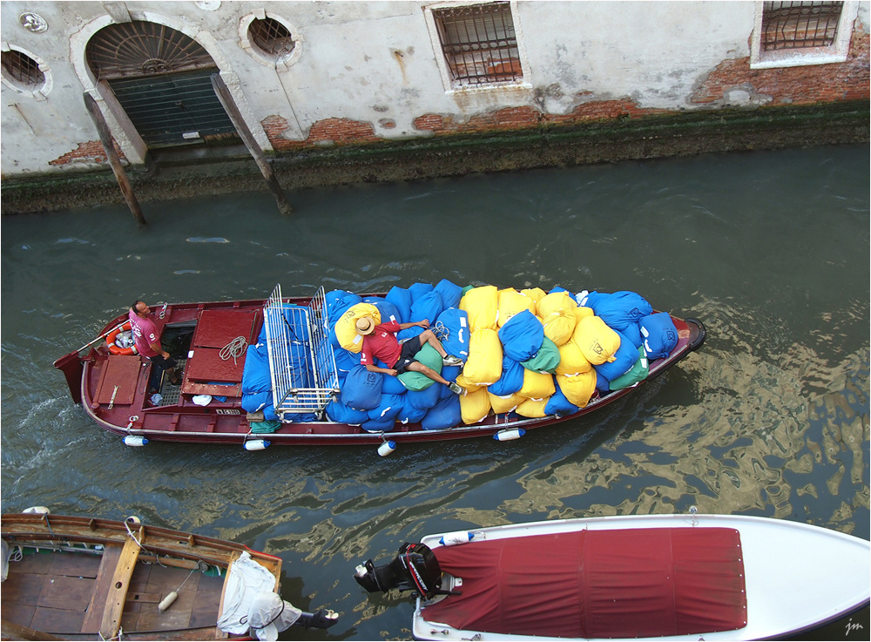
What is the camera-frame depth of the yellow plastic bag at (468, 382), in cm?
758.2
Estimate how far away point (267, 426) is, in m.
8.039
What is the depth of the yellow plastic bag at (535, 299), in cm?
802.3
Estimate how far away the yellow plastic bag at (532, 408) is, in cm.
764.8
